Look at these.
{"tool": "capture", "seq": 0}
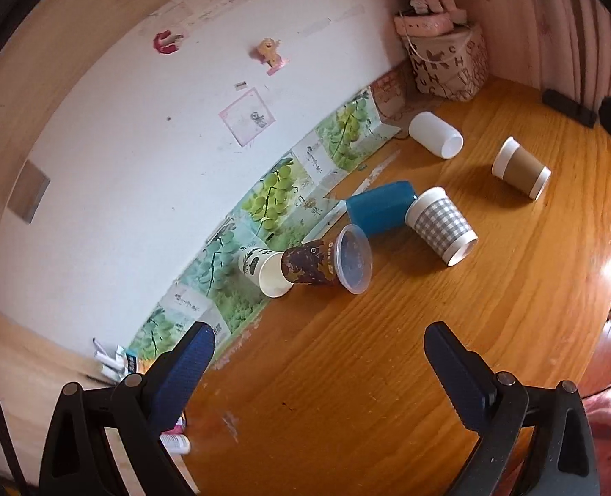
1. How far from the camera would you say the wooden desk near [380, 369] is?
11.3 in
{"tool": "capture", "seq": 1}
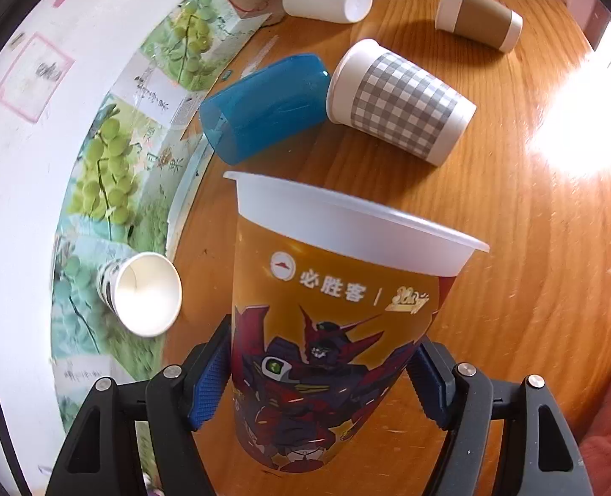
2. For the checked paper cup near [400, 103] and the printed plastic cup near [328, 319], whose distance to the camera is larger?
the checked paper cup
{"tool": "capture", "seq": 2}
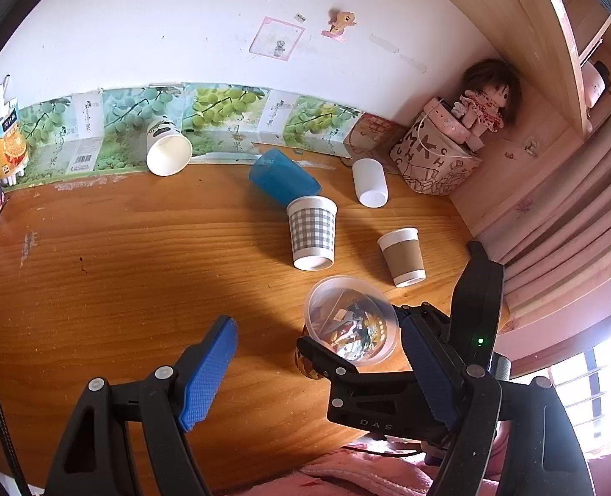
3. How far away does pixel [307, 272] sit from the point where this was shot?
14.2 in
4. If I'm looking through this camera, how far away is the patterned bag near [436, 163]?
20.8 in
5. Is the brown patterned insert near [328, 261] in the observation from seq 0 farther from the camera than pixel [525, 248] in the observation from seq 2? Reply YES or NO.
NO
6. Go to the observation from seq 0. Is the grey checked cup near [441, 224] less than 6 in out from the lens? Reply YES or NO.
NO
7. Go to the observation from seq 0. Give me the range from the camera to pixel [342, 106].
17.2 in
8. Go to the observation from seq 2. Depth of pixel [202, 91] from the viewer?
14.1 in
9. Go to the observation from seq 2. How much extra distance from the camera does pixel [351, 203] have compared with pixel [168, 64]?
7.5 in
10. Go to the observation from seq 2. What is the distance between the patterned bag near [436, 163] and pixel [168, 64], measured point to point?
22.8 in
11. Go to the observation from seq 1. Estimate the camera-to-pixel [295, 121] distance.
7.1 in
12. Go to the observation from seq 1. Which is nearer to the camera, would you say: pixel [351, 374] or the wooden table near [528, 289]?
pixel [351, 374]
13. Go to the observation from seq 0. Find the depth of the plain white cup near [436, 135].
14.4 in
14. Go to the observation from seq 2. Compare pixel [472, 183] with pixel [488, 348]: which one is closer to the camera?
pixel [488, 348]
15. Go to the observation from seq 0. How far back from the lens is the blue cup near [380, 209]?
13.8 in
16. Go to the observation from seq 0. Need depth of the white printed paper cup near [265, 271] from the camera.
14.8 in
